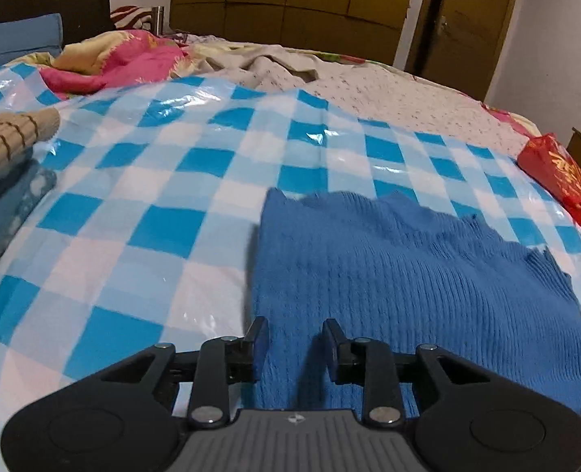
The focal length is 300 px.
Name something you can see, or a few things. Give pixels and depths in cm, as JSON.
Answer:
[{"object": "checked sheet", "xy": [130, 199], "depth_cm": 25.4}]

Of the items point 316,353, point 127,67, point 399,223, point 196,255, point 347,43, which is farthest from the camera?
point 347,43

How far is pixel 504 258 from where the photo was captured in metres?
0.26

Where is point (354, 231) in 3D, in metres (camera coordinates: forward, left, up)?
(0.236, -0.051, 0.004)

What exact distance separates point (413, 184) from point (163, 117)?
0.35m

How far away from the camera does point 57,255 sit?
0.631ft

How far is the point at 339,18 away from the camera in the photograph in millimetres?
1662

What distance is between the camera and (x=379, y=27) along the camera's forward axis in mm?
1686

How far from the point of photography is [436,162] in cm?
42.2

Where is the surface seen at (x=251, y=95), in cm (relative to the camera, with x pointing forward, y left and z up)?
(45.7, 6.4, 23.1)

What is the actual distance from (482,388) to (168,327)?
17.1 centimetres

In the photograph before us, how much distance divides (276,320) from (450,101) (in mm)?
938

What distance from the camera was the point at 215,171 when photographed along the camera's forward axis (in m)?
0.30

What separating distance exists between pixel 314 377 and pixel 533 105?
2856 mm

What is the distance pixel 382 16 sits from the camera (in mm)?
1623

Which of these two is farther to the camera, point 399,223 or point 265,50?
point 265,50

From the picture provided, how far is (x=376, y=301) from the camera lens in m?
0.18

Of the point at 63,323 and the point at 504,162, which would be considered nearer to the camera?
the point at 63,323
